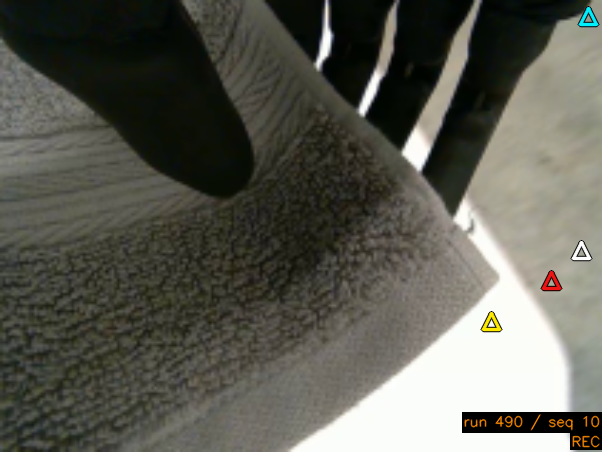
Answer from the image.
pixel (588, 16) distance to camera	425 mm
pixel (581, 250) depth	485 mm
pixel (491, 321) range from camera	392 mm
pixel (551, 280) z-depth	512 mm
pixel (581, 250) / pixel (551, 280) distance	52 mm
